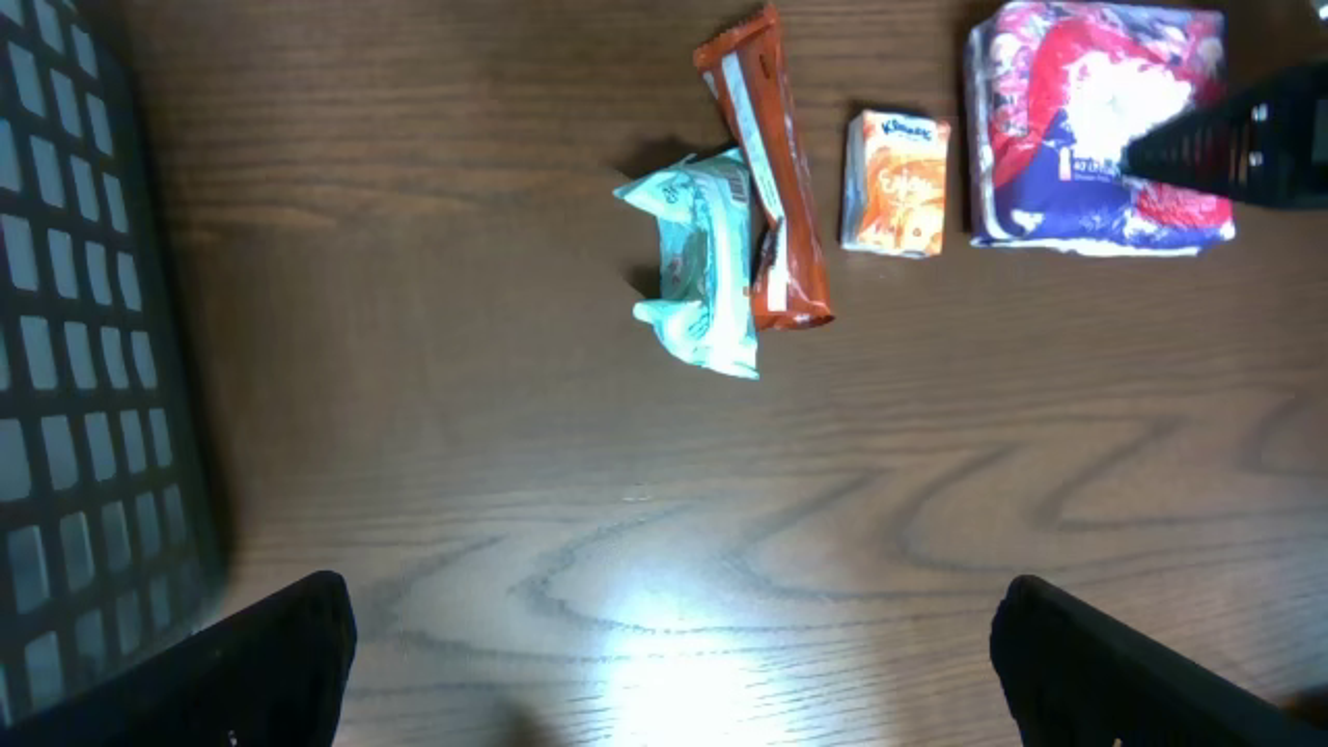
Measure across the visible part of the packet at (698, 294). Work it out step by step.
Physical size ≈ 10.6 cm
Edge pixels: (678, 163), (710, 368)
Apparent size = √((710 − 678)² + (368 − 163)²) = 207 px
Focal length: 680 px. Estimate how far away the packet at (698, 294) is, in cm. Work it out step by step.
Depth = focal length × physical size / apparent size = 680 × 10.6 / 207 = 34.8 cm
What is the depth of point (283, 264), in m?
0.362
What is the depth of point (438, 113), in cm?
36.9
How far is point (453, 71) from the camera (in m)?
0.370
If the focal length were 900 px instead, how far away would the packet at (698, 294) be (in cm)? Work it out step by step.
Depth = focal length × physical size / apparent size = 900 × 10.6 / 207 = 46.1 cm
